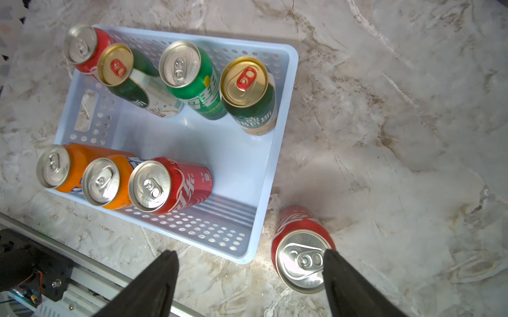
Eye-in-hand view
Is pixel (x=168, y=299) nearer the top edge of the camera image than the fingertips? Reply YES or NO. NO.
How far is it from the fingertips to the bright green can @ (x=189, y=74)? approx 0.194 m
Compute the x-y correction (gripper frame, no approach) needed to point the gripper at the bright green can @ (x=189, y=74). The in-plane displacement from the gripper axis to the bright green can @ (x=189, y=74) amounts to 0.073 m left and 0.076 m up.
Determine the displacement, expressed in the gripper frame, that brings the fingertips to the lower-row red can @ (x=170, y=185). Move 0.090 m left, 0.026 m down and 0.100 m forward.
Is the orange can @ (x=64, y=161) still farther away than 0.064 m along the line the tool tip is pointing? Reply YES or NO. YES.
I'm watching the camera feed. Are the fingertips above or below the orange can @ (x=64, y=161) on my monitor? The fingertips appear below the orange can @ (x=64, y=161) in the image.
